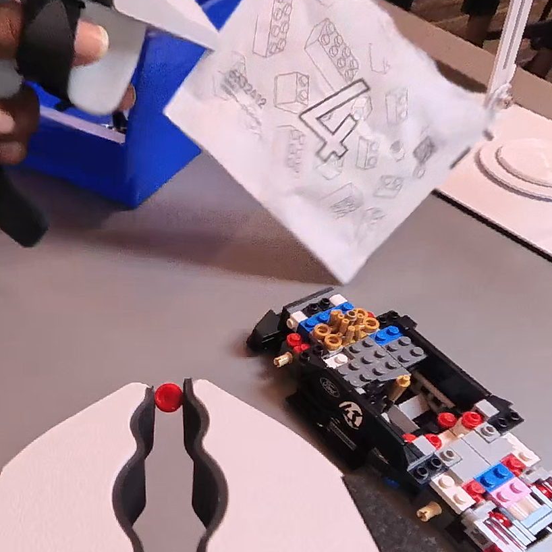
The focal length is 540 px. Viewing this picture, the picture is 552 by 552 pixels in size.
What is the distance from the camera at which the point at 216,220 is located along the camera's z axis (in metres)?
0.378

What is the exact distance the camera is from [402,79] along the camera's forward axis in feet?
1.026

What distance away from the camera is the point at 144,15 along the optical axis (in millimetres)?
264

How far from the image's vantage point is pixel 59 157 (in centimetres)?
35.9

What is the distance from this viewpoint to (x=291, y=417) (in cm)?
26.0

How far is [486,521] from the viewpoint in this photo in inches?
8.28

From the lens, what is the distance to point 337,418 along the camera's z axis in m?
0.248

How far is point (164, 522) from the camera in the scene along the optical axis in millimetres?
202

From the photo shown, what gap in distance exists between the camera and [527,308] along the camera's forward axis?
35.5cm
